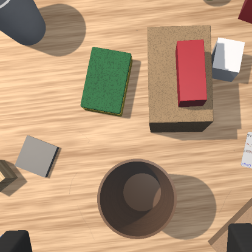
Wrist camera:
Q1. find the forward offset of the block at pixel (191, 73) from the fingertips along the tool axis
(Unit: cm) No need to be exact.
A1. 23 centimetres.

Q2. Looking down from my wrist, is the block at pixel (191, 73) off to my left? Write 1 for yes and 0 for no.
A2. 0

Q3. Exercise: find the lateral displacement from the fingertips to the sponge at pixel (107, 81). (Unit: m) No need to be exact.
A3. Left 0.05 metres.

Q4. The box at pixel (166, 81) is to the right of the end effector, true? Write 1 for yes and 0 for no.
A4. 1

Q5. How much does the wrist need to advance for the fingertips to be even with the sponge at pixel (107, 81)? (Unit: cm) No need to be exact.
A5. 32 centimetres.

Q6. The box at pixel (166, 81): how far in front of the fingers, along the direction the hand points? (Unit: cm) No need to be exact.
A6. 25 centimetres.

